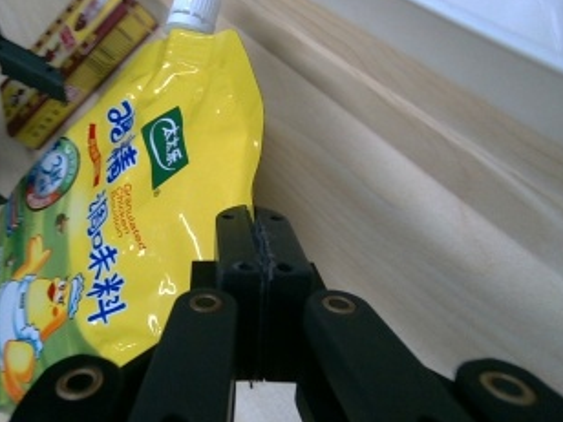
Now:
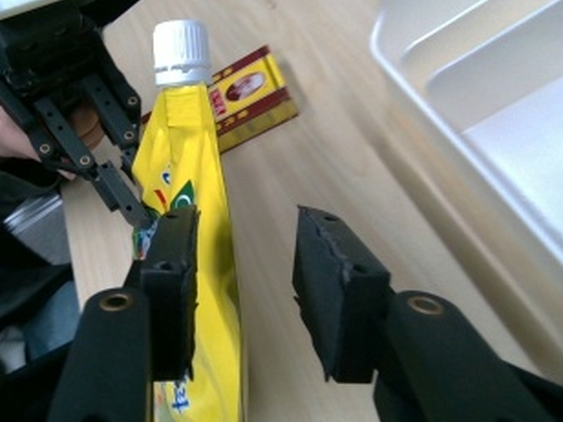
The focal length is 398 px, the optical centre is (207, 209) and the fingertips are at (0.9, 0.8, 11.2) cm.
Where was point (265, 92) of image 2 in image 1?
[111, 6]
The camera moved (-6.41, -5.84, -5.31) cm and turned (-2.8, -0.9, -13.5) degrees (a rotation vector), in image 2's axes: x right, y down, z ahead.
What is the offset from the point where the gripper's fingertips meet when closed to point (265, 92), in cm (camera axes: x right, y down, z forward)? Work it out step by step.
In image 1: (111, 6)
Lens distortion: small
Without the rotation = (111, 6) rotated by (2.8, 0.9, 13.5) degrees = (168, -35)
Parallax in y = -35 − 92 = -127 px
Pixels from centre = -35 − 209 = -244 px
Depth = (focal length × move down − pixels from centre × move ahead) ÷ parallax = (398 × (-5.84) − (-244) × (-5.31)) ÷ (-127) = (-2324.32 − 1295.64) ÷ (-127) = -3619.96 ÷ (-127) = 28.5 cm
Right of the camera = (x − centre x) × depth ÷ focal length = (265 − 207) × 28.5 ÷ 398 = 4.2 cm
Down from the camera = (y − centre y) × depth ÷ focal length = (92 − 209) × 28.5 ÷ 398 = -8.4 cm
Offset = (right, down, depth) − fingertips = (4.2, -8.4, 28.5) − (0.9, 0.8, 11.2) = (3.3, -9.2, 17.3) cm
Between the fingers? no
